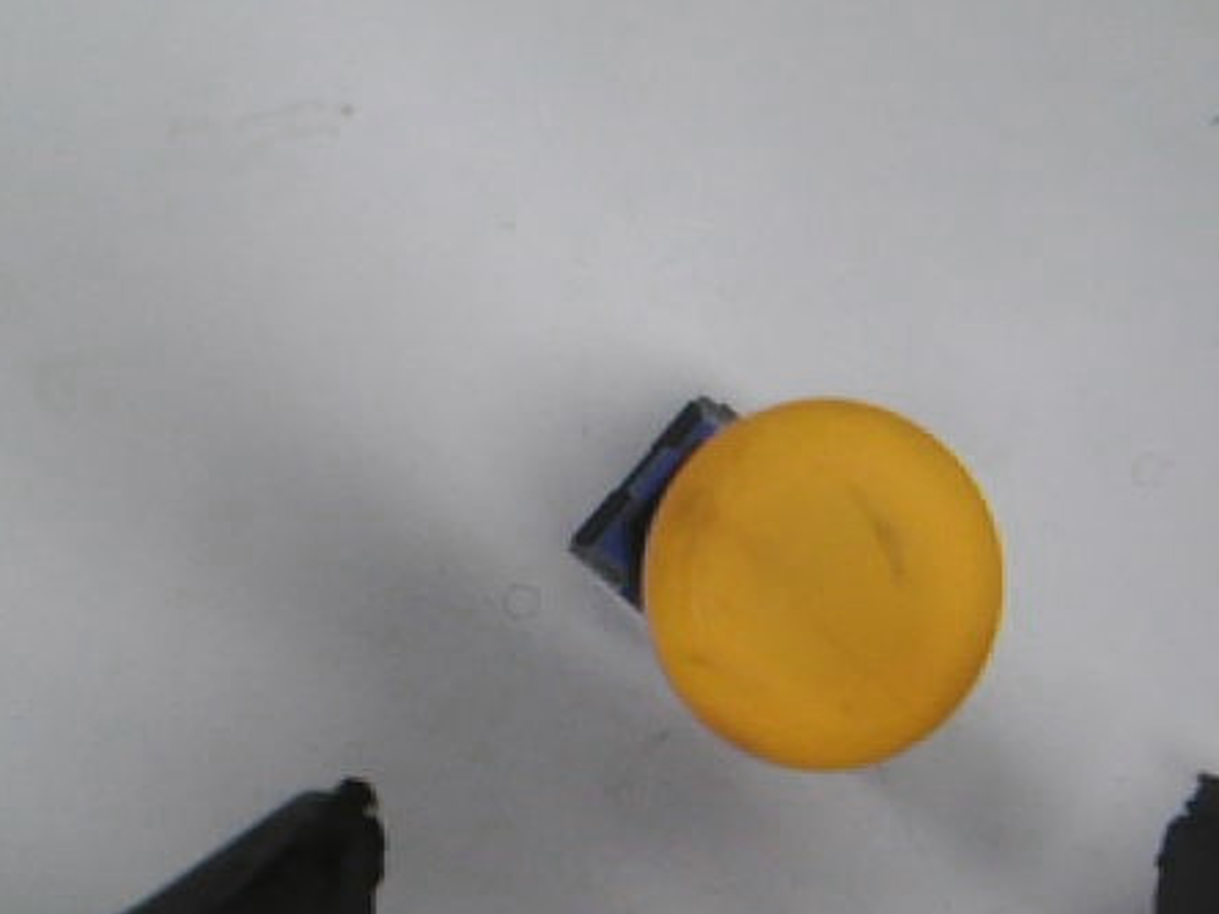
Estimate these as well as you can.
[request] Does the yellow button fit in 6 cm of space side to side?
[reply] Yes.
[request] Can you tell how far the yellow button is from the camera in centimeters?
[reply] 13.9
